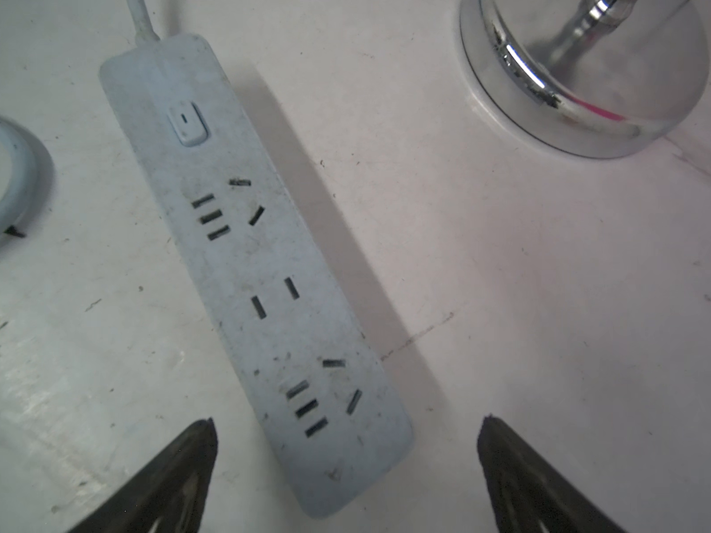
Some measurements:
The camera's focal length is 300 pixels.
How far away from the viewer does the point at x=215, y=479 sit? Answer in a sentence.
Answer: The depth of the point at x=215, y=479 is 4.4 in.
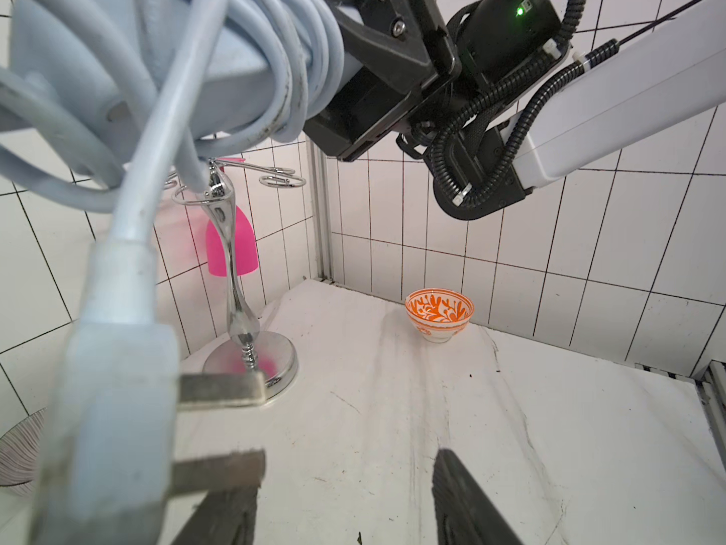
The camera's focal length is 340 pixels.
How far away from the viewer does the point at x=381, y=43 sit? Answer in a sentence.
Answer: The depth of the point at x=381, y=43 is 6.7 in.
